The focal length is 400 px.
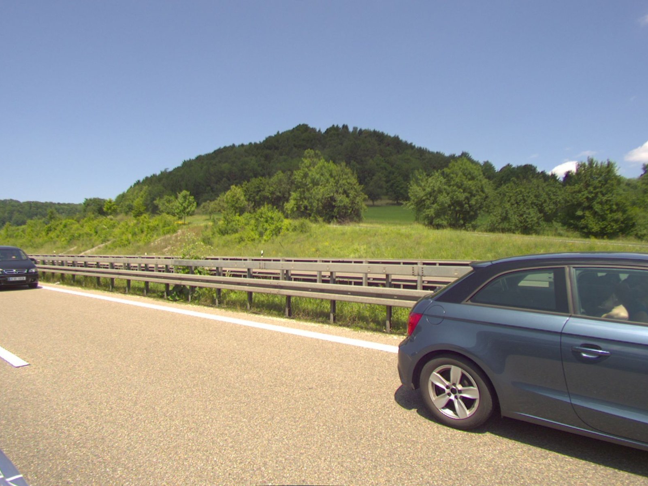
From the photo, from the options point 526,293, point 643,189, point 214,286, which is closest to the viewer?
point 526,293

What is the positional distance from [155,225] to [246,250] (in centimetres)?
3124

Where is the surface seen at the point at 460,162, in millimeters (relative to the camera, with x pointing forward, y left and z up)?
(60268, -19849, 11418)

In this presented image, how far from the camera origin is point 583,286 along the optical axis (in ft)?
12.5

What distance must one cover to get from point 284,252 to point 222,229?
17.0 metres

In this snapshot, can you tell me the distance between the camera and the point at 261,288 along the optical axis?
9.24m

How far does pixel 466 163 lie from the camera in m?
59.3

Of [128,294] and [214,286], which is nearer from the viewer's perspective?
[214,286]

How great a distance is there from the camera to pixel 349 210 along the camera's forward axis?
61770 millimetres

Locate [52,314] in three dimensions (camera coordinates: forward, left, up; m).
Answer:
(8.95, 6.24, -1.60)

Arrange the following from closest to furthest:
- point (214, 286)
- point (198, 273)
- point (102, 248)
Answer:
point (214, 286) < point (198, 273) < point (102, 248)

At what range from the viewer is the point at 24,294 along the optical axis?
13.3 m

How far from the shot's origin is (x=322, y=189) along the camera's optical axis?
6330 centimetres

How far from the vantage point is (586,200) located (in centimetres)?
5249

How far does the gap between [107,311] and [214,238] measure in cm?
4556

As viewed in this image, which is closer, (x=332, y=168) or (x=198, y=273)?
(x=198, y=273)

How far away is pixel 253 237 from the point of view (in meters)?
47.1

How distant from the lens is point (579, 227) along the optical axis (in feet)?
176

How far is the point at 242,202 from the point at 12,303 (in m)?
47.1

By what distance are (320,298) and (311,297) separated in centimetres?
24

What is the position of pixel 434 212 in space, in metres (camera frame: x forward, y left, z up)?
(56.51, -15.16, 4.14)

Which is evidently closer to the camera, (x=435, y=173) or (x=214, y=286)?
(x=214, y=286)

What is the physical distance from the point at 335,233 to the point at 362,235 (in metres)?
3.71
